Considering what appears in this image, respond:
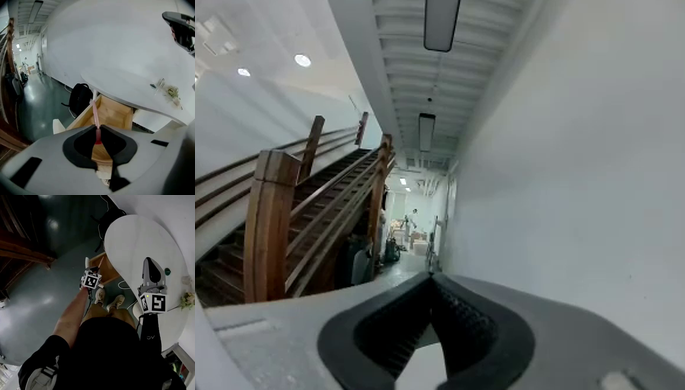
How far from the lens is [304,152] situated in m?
2.653

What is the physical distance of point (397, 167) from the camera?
369.3 cm

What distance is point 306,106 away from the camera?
2.410m

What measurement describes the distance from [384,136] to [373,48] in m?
1.625

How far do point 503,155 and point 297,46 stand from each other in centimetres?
301.2

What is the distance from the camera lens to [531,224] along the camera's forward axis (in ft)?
2.588

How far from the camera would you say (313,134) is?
274.8 cm

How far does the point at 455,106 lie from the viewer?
7.150 ft

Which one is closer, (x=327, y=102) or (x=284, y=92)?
(x=284, y=92)

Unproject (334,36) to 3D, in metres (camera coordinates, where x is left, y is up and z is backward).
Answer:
(1.316, 1.977, -1.503)

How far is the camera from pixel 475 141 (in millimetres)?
1989

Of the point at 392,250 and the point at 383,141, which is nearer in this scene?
the point at 383,141

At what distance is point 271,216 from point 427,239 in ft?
11.144

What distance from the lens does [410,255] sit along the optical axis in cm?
388.8

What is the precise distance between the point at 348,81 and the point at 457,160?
234.7 cm

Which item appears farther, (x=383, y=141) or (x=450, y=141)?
(x=450, y=141)

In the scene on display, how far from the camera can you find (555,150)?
0.650 meters

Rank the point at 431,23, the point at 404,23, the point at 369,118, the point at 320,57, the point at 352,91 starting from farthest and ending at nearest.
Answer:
the point at 369,118 > the point at 352,91 > the point at 320,57 > the point at 404,23 > the point at 431,23

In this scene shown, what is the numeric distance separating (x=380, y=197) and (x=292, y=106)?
2105mm

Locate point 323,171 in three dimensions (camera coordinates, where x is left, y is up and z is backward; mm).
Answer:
(2278, 454, -3038)

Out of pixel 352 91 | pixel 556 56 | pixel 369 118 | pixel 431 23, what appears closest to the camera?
pixel 556 56

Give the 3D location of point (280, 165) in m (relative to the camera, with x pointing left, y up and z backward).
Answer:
(0.775, 0.137, -0.665)

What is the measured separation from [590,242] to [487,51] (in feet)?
5.368
